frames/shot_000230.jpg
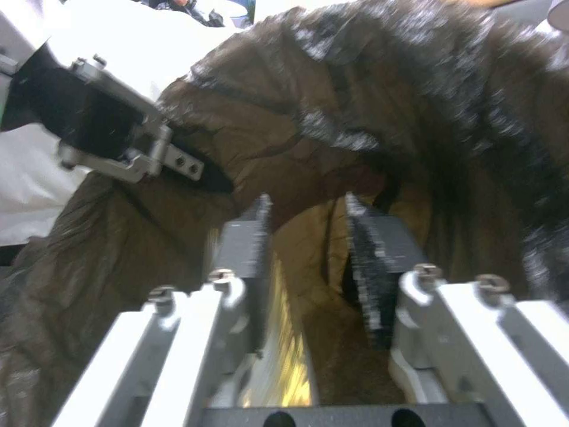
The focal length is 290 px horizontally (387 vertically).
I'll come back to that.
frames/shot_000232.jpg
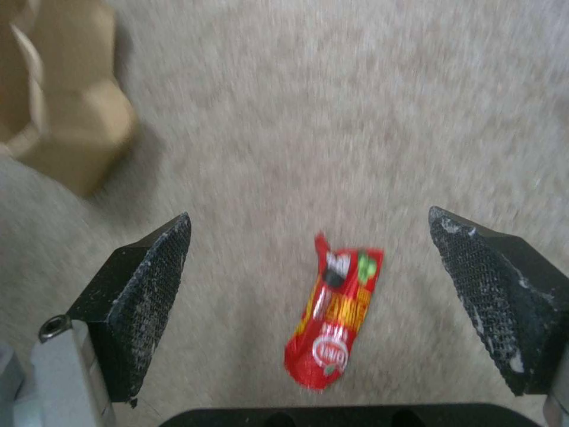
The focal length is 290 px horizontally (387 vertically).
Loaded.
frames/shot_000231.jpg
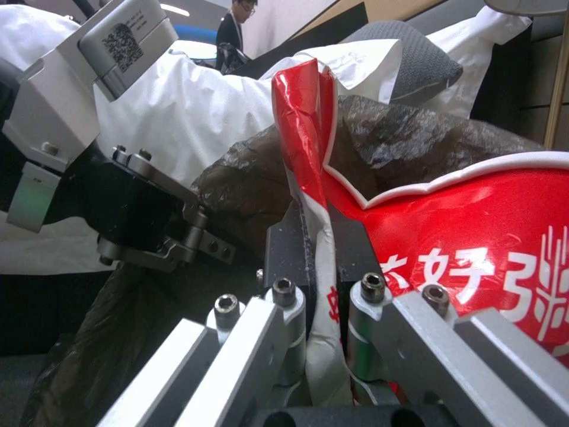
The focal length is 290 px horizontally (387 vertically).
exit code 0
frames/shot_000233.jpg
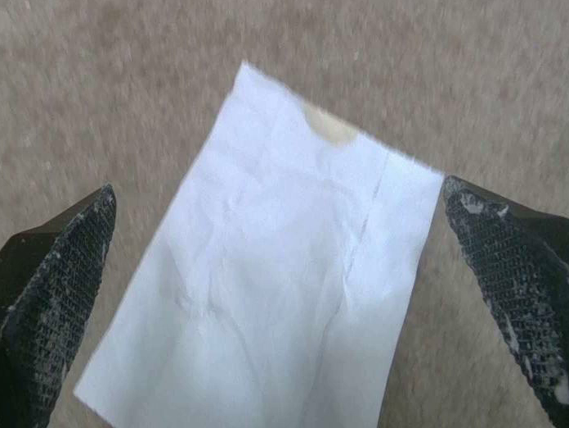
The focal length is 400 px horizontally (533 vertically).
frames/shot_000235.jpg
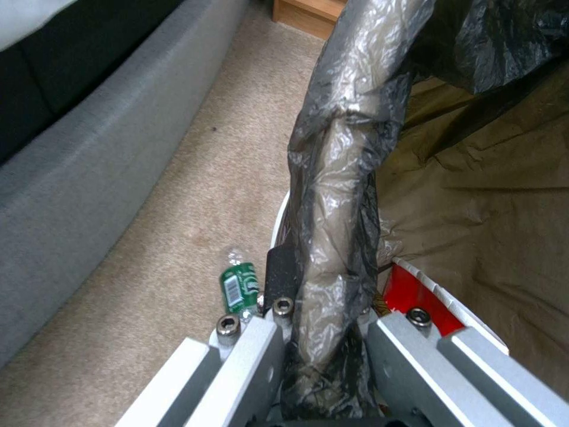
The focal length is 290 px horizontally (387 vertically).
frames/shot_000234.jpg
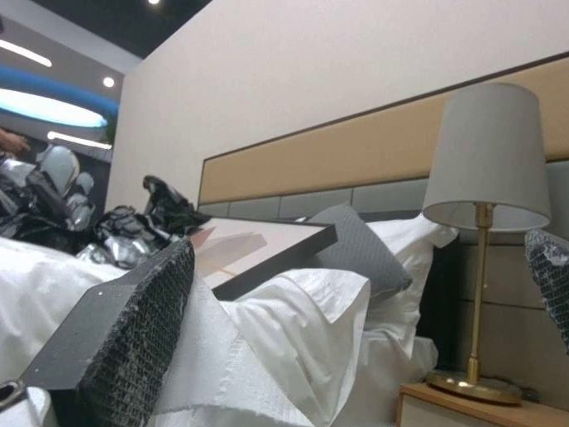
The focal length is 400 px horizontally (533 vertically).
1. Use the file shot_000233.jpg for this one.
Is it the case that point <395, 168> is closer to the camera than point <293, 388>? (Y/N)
N.
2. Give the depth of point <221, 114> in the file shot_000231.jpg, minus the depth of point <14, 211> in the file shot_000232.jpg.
6.3 inches.
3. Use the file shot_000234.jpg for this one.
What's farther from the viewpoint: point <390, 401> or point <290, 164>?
Point <290, 164>.
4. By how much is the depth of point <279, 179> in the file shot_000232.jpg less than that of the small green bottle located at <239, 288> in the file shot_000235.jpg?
8.3 inches.
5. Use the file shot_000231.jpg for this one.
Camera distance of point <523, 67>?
25.9 inches.
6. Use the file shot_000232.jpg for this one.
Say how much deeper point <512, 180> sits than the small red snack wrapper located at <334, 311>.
1.5 inches.
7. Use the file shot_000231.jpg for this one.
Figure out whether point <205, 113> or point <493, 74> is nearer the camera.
Point <205, 113>.
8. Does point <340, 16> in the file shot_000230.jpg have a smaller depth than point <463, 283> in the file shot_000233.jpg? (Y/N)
Y.
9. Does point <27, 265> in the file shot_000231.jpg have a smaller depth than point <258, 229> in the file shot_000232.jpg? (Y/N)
N.
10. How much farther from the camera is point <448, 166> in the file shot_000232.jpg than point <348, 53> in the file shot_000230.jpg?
1.6 inches.
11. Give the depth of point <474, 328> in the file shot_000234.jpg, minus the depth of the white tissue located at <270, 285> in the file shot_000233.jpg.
29.0 inches.
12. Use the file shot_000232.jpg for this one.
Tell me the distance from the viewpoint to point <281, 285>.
7.3 inches.
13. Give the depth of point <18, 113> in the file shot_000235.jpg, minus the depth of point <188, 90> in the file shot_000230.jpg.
4.5 inches.
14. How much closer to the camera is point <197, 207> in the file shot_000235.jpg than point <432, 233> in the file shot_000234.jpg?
21.7 inches.
